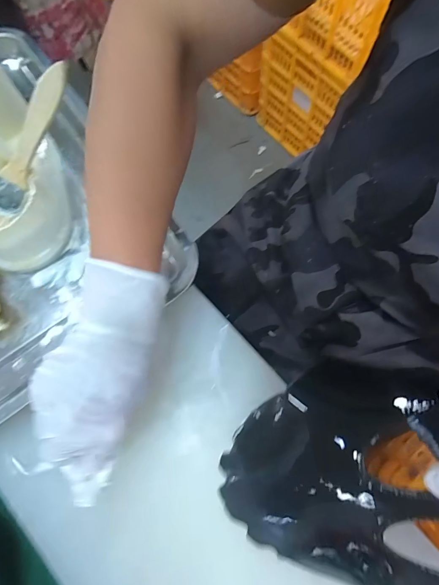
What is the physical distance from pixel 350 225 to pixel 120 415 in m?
0.233

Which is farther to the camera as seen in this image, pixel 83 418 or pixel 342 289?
pixel 342 289

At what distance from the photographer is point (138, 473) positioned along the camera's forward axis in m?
0.270

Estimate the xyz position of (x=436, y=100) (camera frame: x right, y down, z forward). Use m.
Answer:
(0.111, -0.095, 0.174)

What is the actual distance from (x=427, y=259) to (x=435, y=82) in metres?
0.104

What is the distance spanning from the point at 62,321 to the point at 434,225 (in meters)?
0.315

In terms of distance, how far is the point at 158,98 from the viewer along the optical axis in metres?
0.233

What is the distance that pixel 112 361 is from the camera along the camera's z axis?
0.750 feet

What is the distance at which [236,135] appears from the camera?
1309 millimetres

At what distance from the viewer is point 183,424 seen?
0.281 meters

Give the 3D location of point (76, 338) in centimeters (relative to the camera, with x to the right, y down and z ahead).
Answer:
(-10.4, 3.6, 23.4)

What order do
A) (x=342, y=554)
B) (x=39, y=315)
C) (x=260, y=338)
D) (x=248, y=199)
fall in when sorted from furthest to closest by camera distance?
1. (x=248, y=199)
2. (x=260, y=338)
3. (x=39, y=315)
4. (x=342, y=554)

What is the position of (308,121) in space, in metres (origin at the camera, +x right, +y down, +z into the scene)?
(0.296, -0.551, 1.138)

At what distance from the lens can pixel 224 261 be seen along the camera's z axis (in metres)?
0.468

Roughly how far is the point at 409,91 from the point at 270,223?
0.261 metres

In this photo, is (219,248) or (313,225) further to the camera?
(219,248)

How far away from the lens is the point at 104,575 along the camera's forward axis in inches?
9.49

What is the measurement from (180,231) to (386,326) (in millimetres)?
227

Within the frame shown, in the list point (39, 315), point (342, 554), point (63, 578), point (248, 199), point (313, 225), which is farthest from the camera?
point (248, 199)

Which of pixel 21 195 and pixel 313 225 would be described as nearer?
pixel 21 195

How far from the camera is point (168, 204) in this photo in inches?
10.14

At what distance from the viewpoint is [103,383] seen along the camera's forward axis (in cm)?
22.4

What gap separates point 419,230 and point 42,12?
1.192 metres
